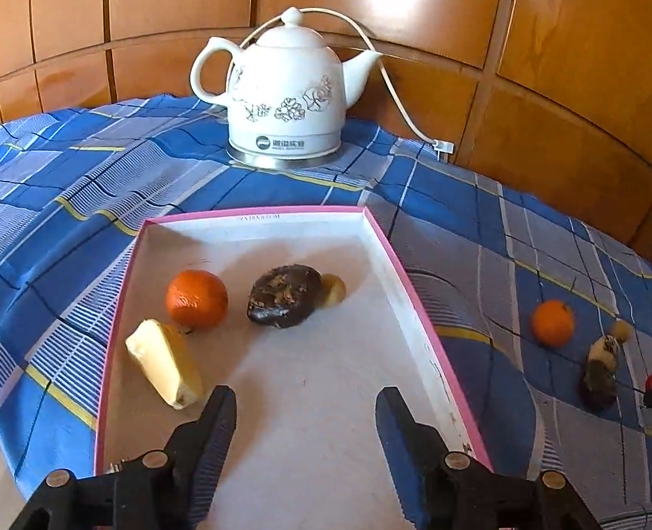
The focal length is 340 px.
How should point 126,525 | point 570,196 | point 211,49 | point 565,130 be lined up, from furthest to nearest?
point 570,196 > point 565,130 > point 211,49 > point 126,525

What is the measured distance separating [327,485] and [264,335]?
0.102 m

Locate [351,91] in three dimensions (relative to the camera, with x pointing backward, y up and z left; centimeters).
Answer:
(-38.3, 21.5, -3.4)

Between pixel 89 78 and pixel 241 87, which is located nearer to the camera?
pixel 241 87

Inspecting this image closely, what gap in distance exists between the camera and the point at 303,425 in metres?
0.171

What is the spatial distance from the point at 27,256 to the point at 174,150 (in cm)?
23.7

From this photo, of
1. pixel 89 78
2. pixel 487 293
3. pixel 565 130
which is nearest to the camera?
pixel 487 293

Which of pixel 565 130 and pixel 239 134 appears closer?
pixel 239 134

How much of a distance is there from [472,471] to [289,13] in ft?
1.442

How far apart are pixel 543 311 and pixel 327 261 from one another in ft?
0.624

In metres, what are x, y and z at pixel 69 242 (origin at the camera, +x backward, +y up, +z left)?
(-0.237, 0.027, 0.223)

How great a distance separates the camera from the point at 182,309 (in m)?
0.186

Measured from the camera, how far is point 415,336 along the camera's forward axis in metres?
0.210

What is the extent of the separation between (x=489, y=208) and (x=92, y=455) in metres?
0.477

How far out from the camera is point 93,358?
176 millimetres

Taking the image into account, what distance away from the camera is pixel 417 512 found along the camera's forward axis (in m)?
0.063

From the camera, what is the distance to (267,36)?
0.334 meters

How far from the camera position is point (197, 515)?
6.0 centimetres

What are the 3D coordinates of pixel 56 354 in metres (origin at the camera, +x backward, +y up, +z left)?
(-0.174, -0.056, 0.184)

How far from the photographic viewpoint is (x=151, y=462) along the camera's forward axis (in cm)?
6.5

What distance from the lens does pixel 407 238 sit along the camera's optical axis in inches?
11.92

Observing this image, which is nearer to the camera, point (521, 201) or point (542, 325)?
point (542, 325)

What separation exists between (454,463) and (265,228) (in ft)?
0.780
